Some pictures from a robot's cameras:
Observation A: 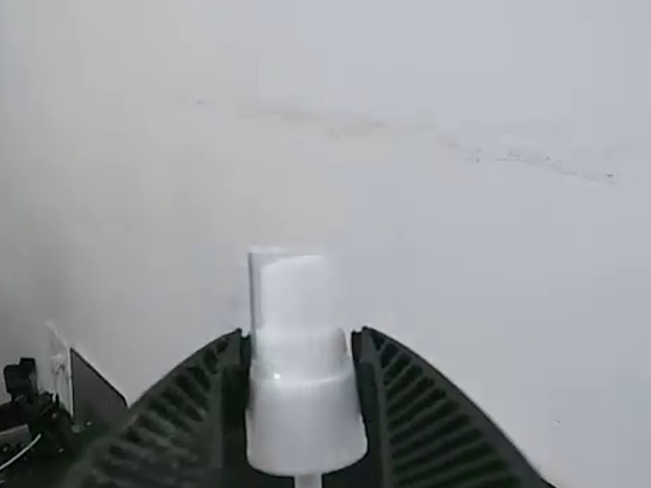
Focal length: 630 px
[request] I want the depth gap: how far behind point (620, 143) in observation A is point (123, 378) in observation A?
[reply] 681 millimeters
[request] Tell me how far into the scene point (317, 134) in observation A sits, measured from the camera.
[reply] 633 millimeters
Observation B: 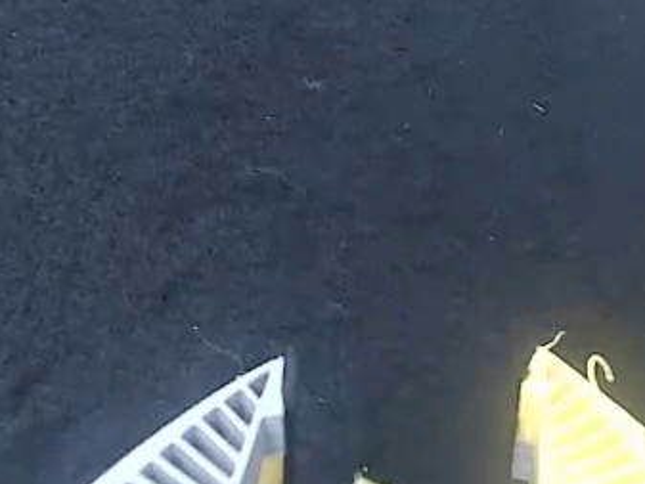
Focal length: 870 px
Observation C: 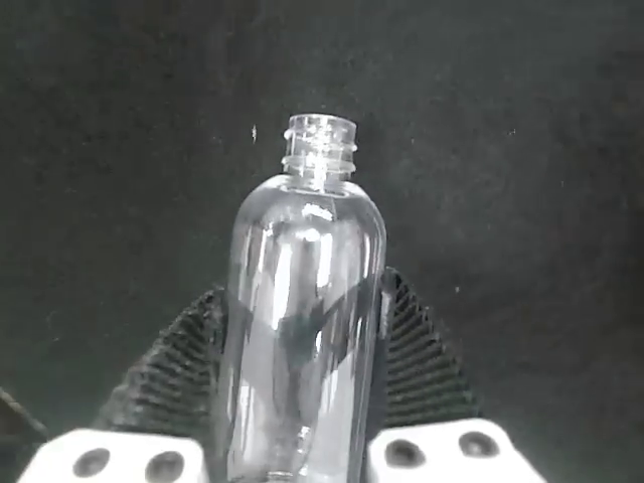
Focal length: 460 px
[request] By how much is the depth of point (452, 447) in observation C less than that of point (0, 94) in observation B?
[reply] 151 millimeters
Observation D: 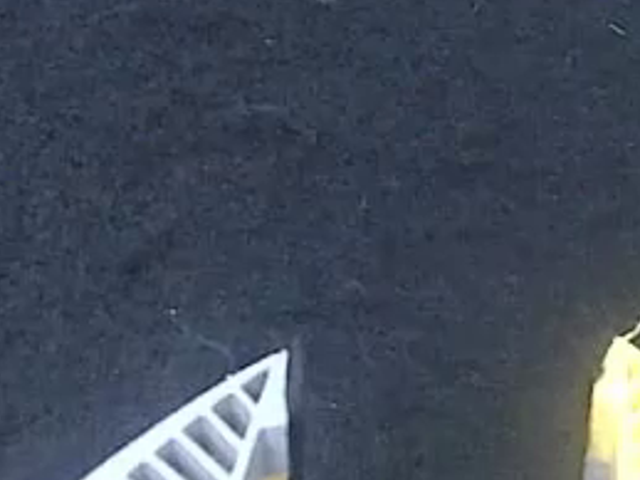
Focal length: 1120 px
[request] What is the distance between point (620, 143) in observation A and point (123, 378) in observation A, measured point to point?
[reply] 914 millimeters
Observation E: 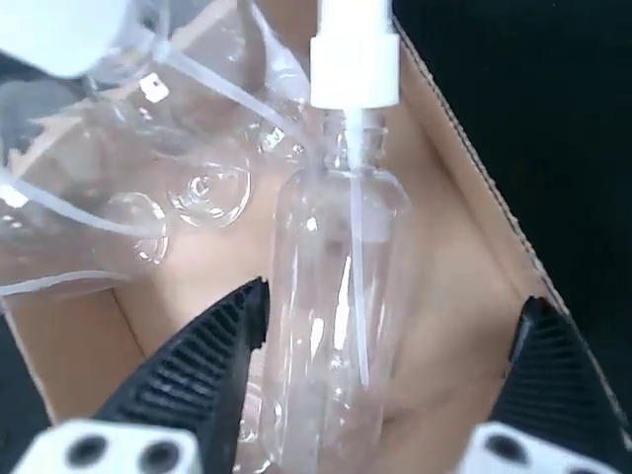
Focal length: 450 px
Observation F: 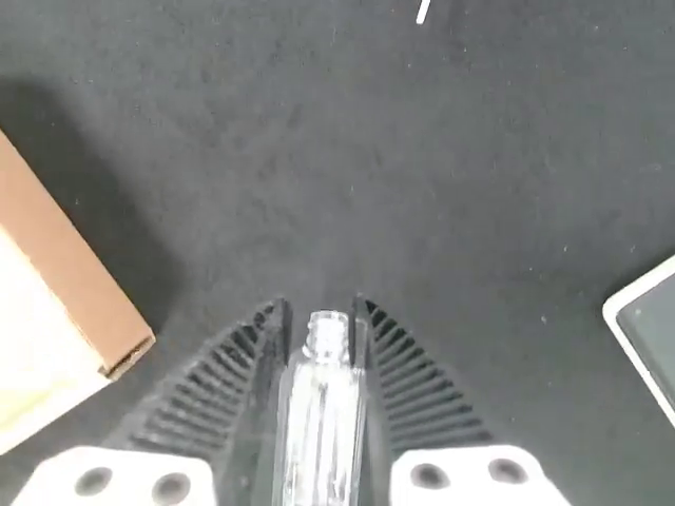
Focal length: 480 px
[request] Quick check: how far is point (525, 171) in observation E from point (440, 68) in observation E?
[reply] 47 millimeters
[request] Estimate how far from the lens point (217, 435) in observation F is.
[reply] 85 millimeters
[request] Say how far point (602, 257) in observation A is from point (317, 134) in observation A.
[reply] 308 millimeters
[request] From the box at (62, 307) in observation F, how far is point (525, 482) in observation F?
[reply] 179 millimeters
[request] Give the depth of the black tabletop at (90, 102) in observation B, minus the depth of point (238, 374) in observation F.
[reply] 132 millimeters
